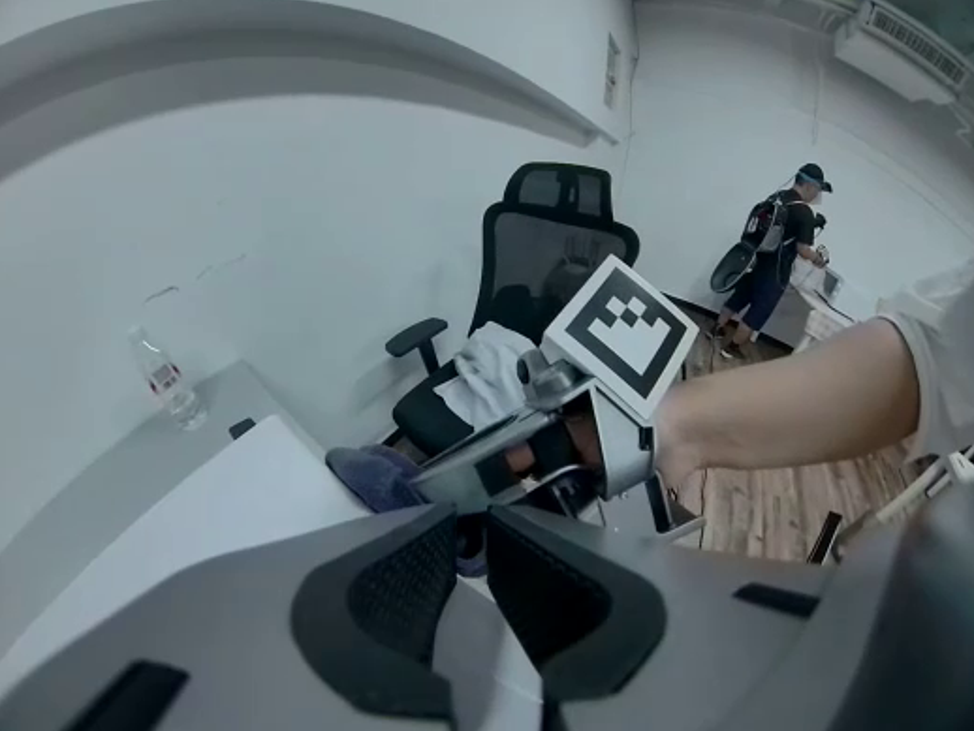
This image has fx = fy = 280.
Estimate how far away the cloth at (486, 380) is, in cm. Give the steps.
Physical size ≈ 35.5 cm
Opposite edges: (456, 415), (525, 338)
Apparent size = √((525 − 456)² + (415 − 338)²) = 103 px
Distance from the camera = focal length × physical size / apparent size = 280 × 35.5 / 103 = 96.5 cm
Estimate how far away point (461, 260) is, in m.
1.188
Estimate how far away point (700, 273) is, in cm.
238.9
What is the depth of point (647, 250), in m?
2.614
